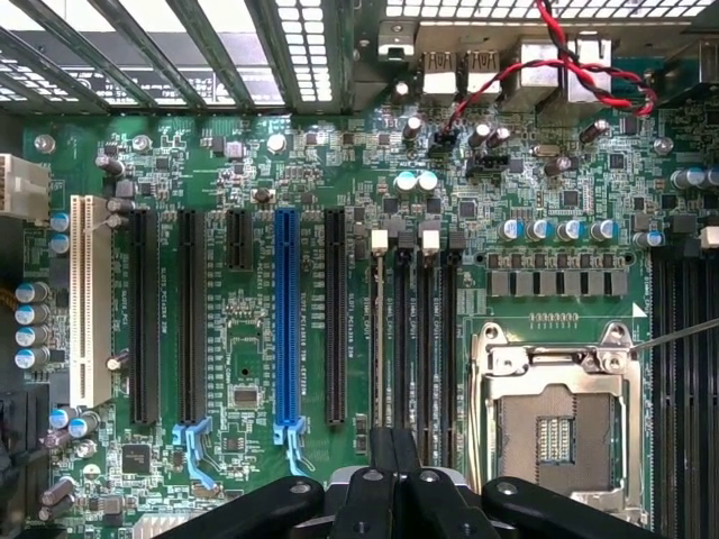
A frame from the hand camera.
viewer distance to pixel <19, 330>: 18.1 centimeters
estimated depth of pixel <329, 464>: 19.2 centimeters
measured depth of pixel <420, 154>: 19.4 centimeters
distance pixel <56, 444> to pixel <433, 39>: 22.1 centimeters
